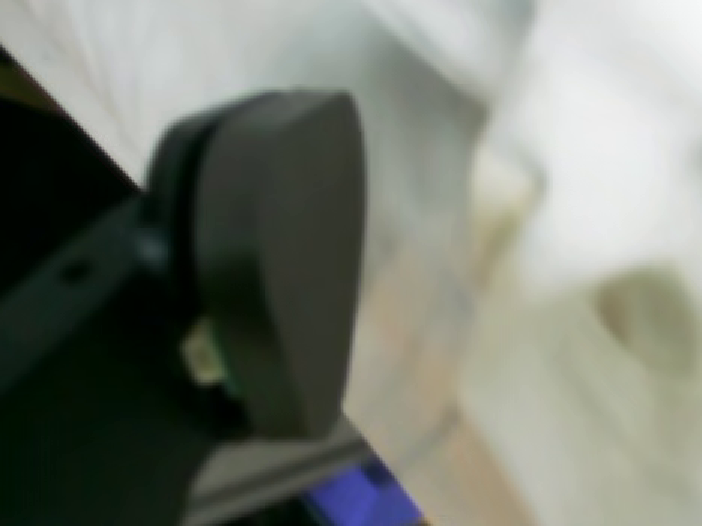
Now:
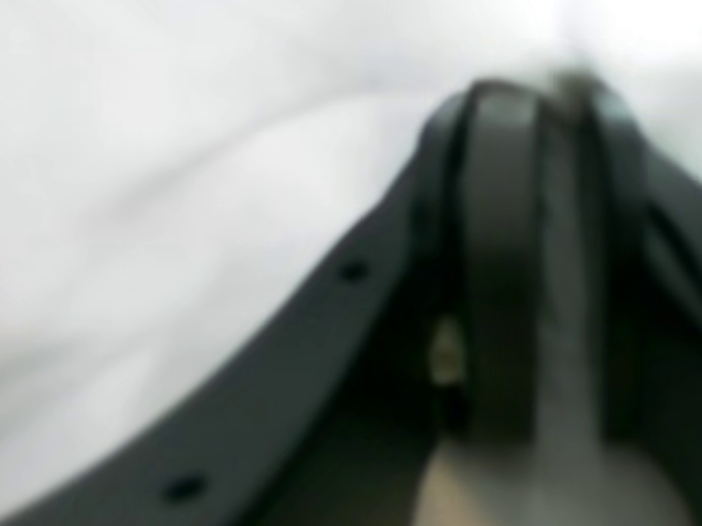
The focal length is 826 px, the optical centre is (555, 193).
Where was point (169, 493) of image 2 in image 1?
on the gripper
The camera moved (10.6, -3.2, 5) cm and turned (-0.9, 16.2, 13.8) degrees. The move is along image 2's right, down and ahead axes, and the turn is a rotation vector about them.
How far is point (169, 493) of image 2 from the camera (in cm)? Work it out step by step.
Match in image 1: it moves with the camera, so can't triangulate
Depth ≈ 5.7 cm
